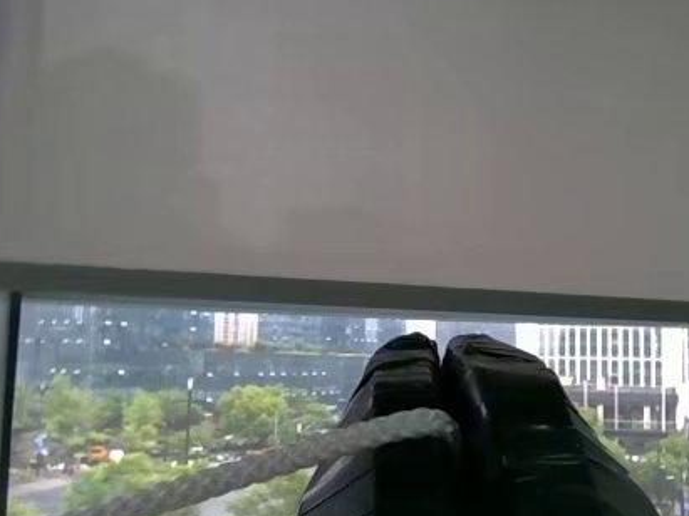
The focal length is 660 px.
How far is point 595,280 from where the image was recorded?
0.811 metres

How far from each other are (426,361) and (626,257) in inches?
31.88

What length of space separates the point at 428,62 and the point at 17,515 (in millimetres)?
700

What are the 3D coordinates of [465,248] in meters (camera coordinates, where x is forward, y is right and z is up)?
(0.788, 0.143, 0.011)

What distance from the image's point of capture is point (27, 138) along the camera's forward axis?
705mm

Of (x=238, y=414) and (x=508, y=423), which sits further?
(x=238, y=414)

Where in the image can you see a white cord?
[141,500]

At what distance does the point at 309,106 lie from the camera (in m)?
0.777

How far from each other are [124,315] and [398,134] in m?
0.385

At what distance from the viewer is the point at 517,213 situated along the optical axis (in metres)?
0.802

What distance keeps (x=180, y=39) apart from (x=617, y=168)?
544 millimetres

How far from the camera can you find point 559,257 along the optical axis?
0.805m

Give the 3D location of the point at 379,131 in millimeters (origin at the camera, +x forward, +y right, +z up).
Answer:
(786, 41, 147)

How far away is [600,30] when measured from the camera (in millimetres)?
834

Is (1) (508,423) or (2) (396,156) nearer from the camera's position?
(1) (508,423)

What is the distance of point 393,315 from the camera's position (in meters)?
0.813

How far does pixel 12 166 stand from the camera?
699 millimetres

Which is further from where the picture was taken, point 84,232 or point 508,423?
point 84,232
